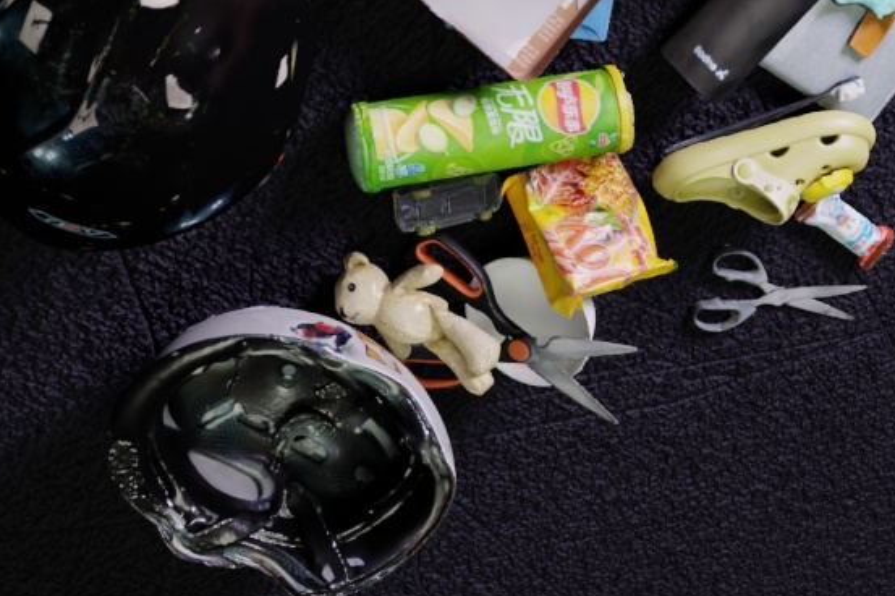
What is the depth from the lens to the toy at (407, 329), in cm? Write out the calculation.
Opposite edges: (341, 274), (499, 354)
Real size parallel to the image plane ≈ 14.4 cm
Size in the image = √((499 − 341)² + (354 − 274)²) = 177 px
Focal length ≈ 1490 px
Distance = focal length × real size / size in the image = 1490 × 14.4 / 177 = 121.2 cm
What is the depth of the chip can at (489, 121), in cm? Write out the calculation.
Opposite edges: (346, 151), (632, 107)
Real size parallel to the image plane ≈ 22.6 cm
Size in the image = √((632 − 346)² + (151 − 107)²) = 289 px
Distance = focal length × real size / size in the image = 1490 × 22.6 / 289 = 116.5 cm
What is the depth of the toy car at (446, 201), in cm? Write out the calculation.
Opposite edges: (393, 216), (501, 196)
Real size parallel to the image plane ≈ 8.9 cm
Size in the image = √((501 − 393)² + (216 − 196)²) = 110 px
Distance = focal length × real size / size in the image = 1490 × 8.9 / 110 = 120.6 cm
